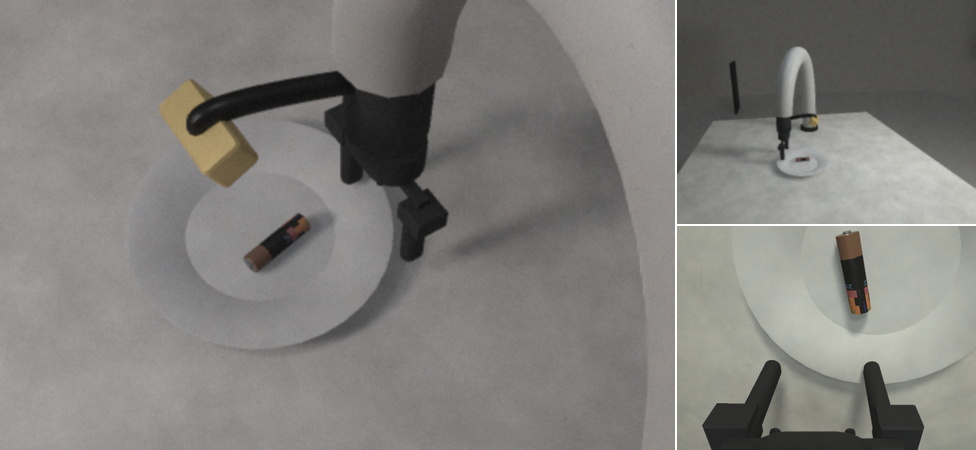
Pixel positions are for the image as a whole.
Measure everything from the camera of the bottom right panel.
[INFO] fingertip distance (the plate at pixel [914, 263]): 9.9 cm
